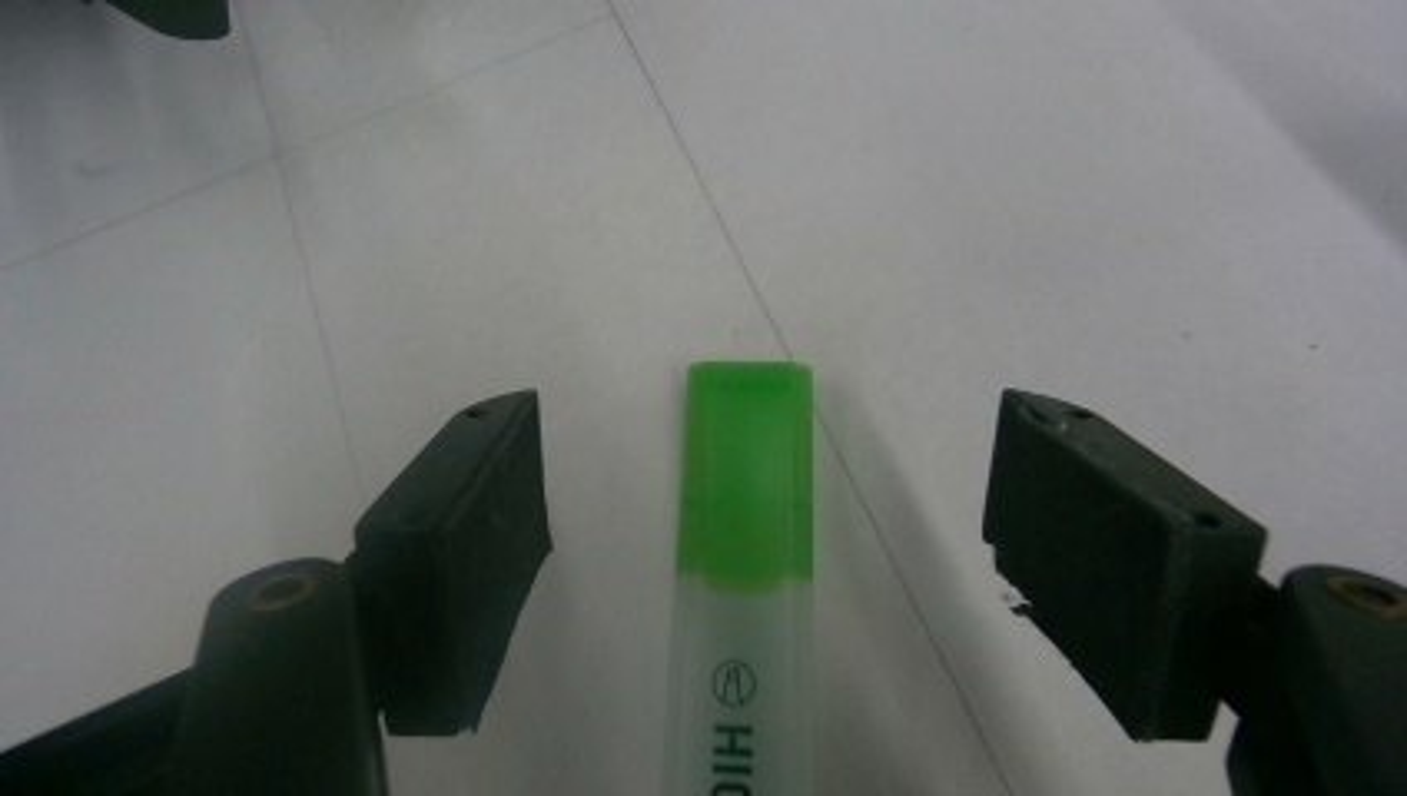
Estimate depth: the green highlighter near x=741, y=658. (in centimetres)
approximately 11.6 centimetres
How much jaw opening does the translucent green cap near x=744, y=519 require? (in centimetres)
approximately 2.2 centimetres
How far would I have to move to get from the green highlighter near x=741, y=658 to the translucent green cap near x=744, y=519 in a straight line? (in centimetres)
approximately 2.3 centimetres
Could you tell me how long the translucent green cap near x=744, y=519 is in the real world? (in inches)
approximately 1.6 inches
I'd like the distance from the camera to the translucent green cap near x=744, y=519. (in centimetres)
approximately 12.3 centimetres
